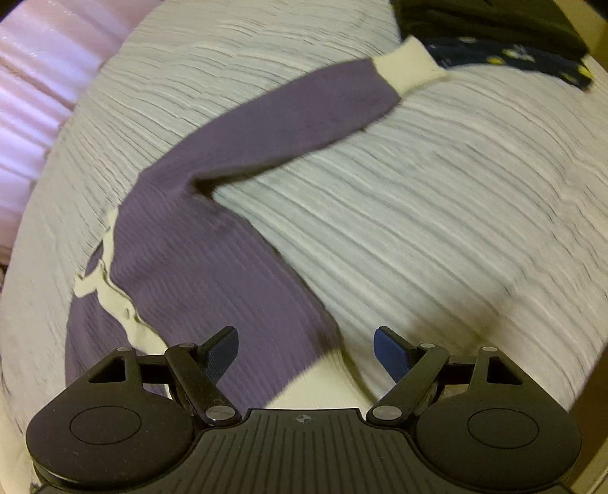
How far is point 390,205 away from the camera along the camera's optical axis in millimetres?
270

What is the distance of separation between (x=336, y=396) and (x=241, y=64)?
1.597 ft

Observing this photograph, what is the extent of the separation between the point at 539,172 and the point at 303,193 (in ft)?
0.89

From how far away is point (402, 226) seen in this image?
0.26 meters

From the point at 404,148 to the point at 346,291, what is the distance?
0.17m

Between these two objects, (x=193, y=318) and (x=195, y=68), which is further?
(x=195, y=68)

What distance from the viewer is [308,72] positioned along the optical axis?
32.2 cm

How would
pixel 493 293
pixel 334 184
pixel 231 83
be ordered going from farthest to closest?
1. pixel 231 83
2. pixel 334 184
3. pixel 493 293

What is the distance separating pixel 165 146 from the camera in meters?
0.39

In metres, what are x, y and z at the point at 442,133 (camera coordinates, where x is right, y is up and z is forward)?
(0.144, 0.143, 0.263)

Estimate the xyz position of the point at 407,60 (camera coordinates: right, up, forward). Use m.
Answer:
(0.121, 0.253, 0.271)

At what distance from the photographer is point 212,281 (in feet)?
1.01

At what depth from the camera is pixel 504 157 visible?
0.771 ft

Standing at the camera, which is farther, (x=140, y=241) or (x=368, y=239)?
(x=140, y=241)

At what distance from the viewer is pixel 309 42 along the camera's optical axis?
33.1 centimetres

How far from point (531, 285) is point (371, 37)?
0.38m

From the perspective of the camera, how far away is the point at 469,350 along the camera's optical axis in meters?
0.22

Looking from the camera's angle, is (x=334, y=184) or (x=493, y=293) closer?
(x=493, y=293)

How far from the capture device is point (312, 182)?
0.30m

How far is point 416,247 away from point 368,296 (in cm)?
6.5

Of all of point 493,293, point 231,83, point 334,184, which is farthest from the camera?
point 231,83

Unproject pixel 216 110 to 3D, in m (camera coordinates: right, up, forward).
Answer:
(-0.141, 0.232, 0.363)

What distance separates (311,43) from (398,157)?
243mm
